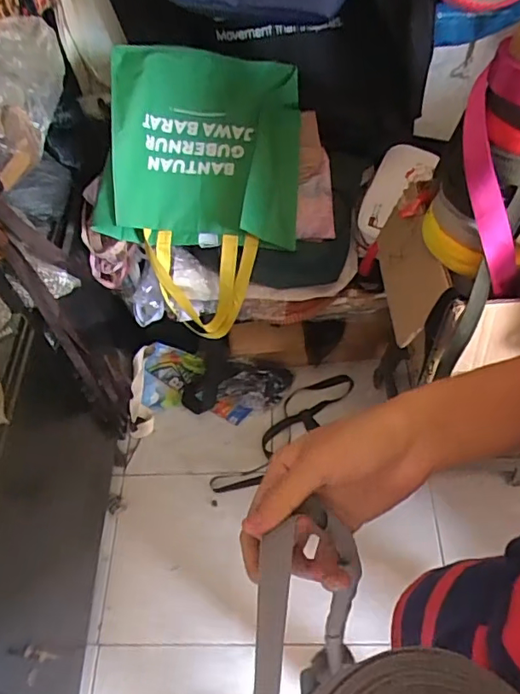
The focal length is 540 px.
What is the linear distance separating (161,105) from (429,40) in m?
0.510

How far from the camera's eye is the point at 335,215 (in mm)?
1128

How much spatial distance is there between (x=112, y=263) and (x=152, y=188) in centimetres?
18.5

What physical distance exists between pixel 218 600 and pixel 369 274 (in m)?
0.823

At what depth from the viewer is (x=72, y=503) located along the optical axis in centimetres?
140.6

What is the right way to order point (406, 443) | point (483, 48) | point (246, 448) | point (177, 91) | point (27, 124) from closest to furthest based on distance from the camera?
point (406, 443), point (27, 124), point (177, 91), point (483, 48), point (246, 448)

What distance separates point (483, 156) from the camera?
707 millimetres

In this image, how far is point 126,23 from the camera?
0.973 m

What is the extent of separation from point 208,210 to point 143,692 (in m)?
1.023

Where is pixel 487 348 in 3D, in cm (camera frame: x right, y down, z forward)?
(33.6, 0.2, 80.1)

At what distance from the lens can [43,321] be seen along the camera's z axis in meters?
0.948

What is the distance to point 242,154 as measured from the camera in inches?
42.29

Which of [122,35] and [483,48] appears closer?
[122,35]

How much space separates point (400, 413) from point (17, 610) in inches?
50.86

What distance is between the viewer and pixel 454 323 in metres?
0.780

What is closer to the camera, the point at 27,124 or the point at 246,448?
the point at 27,124

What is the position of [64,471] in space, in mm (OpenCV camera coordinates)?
(-506, 321, 1401)

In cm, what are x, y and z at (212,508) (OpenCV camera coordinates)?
(-11.9, 40.7, 136.4)

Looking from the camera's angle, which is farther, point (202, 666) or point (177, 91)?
point (202, 666)

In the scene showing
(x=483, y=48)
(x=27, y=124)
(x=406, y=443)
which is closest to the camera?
(x=406, y=443)

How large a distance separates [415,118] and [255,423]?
842mm

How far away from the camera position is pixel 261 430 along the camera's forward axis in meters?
1.461

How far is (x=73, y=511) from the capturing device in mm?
1404
